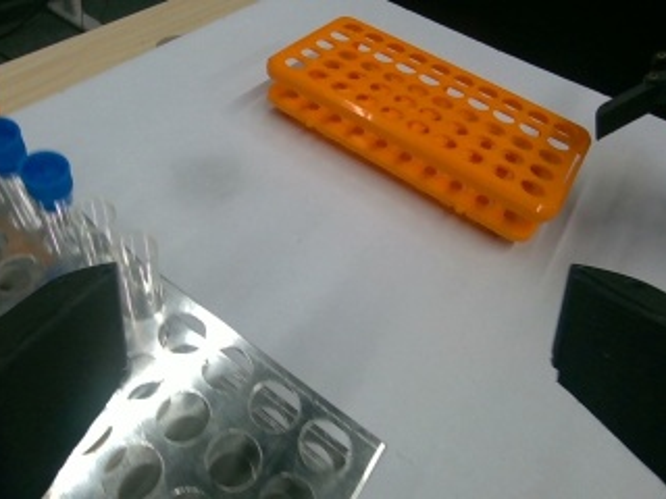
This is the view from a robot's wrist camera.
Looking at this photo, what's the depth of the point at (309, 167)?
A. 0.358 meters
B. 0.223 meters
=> A.
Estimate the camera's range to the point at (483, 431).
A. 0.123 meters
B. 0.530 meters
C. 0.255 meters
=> C.
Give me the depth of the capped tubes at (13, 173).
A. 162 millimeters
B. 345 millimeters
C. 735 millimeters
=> A.
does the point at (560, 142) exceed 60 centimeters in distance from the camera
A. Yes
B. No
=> B.
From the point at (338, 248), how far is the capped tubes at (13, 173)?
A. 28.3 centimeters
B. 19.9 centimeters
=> B.
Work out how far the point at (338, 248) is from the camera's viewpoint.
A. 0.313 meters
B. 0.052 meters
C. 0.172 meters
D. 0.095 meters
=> A.
